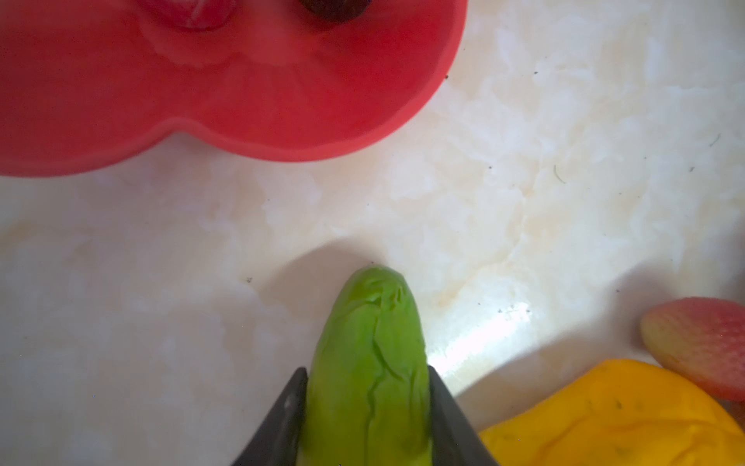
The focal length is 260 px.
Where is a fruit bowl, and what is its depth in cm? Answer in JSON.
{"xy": [86, 81], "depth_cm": 8.7}
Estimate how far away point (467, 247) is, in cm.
12.3
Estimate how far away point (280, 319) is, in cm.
11.3
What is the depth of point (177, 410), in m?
0.11
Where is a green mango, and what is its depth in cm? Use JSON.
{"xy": [366, 426], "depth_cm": 7.0}
